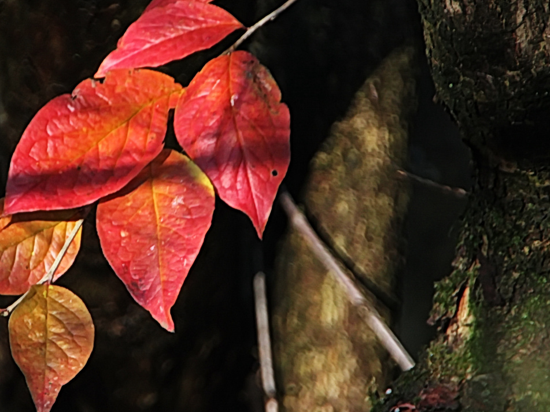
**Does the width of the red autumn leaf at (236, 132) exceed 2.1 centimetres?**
Yes

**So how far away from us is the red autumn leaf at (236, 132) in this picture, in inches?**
18.5 inches

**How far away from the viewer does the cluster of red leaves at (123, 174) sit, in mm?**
466 millimetres

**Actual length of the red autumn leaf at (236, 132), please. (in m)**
0.076 metres

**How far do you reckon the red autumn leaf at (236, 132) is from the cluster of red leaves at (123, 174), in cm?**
5.0 centimetres

